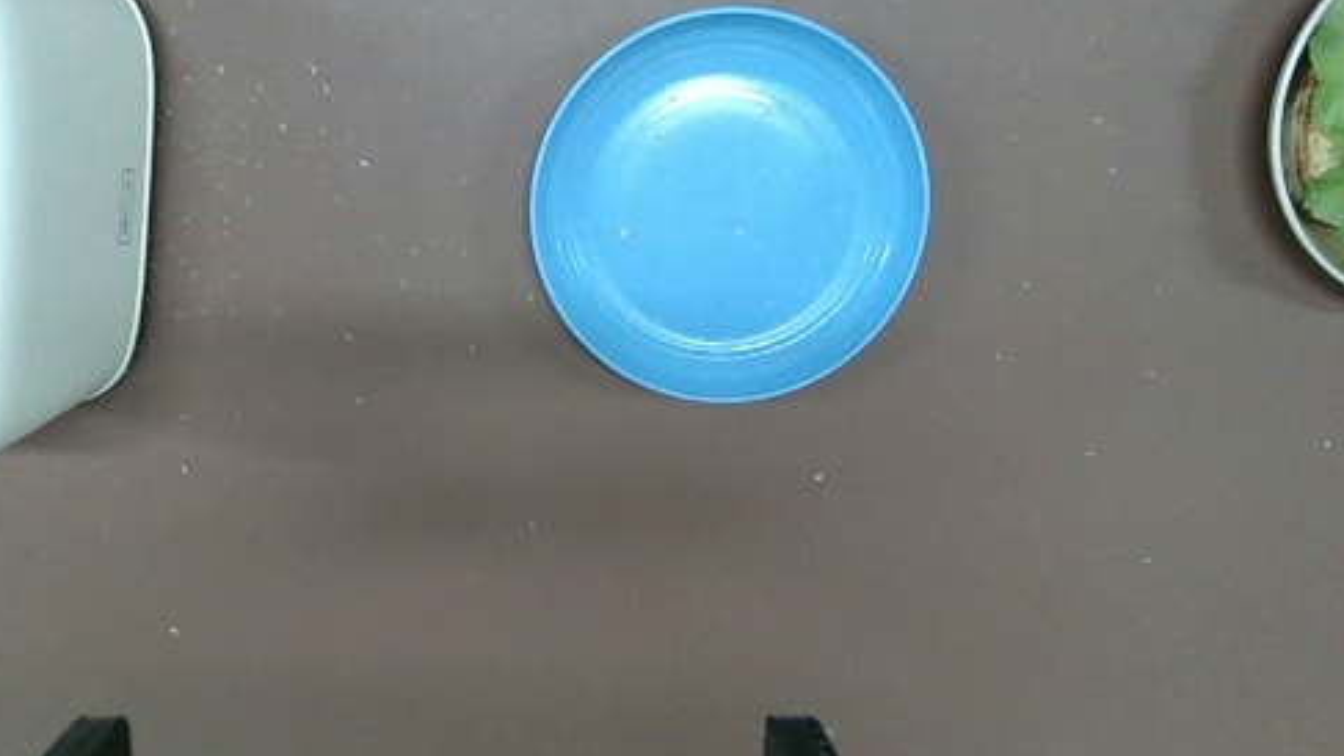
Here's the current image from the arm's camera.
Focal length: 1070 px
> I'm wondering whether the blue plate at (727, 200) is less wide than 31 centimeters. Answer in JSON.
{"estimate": true}
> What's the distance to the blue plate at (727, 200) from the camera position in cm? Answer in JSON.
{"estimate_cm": 55.0}
